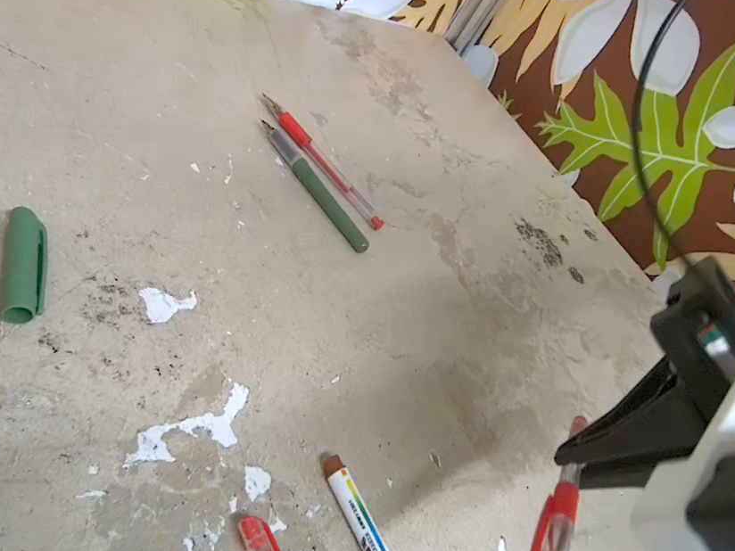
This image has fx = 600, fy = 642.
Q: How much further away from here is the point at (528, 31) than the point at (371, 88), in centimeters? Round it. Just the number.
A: 23
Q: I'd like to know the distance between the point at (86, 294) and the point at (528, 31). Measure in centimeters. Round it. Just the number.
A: 72
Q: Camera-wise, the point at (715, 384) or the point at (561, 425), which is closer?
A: point at (715, 384)
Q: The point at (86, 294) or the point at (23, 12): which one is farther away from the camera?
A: point at (23, 12)
